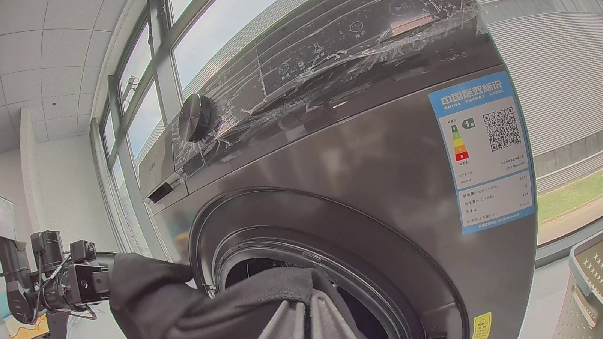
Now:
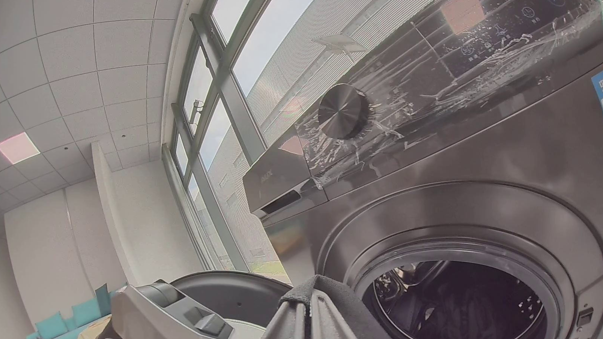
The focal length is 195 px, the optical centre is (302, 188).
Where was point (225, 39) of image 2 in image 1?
[173, 19]
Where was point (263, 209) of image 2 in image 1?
[150, 197]
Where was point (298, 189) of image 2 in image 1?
[169, 182]
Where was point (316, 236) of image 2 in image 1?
[187, 226]
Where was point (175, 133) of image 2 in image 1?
[106, 108]
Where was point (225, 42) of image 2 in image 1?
[173, 22]
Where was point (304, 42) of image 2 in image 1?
[244, 37]
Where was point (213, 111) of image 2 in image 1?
[147, 91]
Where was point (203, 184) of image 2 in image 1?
[127, 168]
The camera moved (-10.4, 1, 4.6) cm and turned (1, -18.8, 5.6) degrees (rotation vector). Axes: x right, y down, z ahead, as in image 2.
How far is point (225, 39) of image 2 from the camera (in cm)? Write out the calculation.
Same point in image 1: (173, 19)
Lens distortion: too large to triangulate
Depth by eye ~ 136.5 cm
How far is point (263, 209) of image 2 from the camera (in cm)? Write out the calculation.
Same point in image 1: (150, 197)
Lens distortion: too large to triangulate
Depth by eye ~ 36.9 cm
